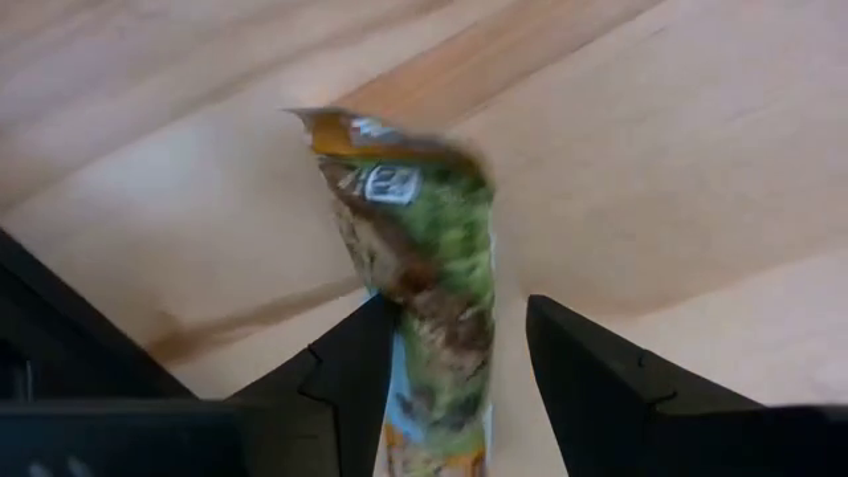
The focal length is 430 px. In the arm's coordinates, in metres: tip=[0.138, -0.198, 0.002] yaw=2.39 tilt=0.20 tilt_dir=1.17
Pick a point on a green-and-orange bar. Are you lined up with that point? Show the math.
Green-and-orange bar: at (423, 252)
Where the gripper would land: (466, 317)
Offset right in the image ~ -0.011 m
Offset up in the image ~ 0.021 m
Image right, in the arm's axes = (cos(yaw), sin(yaw)) = (cos(2.39), sin(2.39)) = (-0.731, 0.683)
Image up, in the arm's axes = (-sin(yaw), cos(yaw)) = (-0.683, -0.731)
Move = offset right * image right + offset up * image up = -0.011 * (-0.731, 0.683) + 0.021 * (-0.683, -0.731) = (-0.006, -0.023) m
New position = tip + move = (0.138, -0.198) + (-0.006, -0.023) = (0.132, -0.221) m
Length of the move = sqrt((-0.006)**2 + (-0.023)**2) = 0.024 m
Lined up (within 0.02 m)? 0.024 >= 0.02, so no
